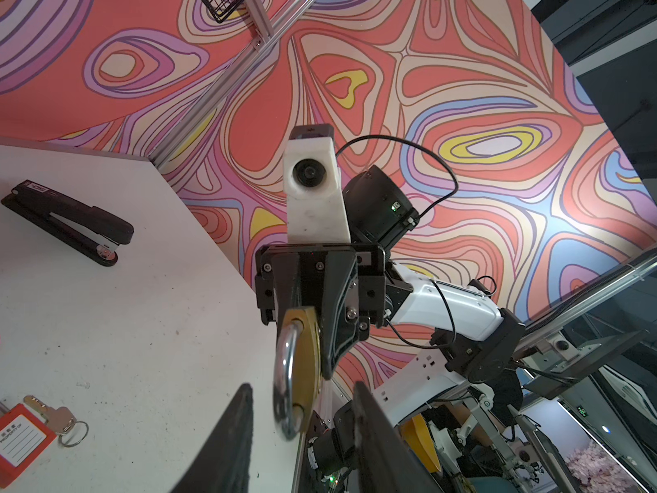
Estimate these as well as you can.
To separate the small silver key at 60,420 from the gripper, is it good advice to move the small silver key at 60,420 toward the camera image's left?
yes
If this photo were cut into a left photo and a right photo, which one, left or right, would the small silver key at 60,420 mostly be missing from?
right
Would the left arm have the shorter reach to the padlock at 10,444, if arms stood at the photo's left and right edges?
yes
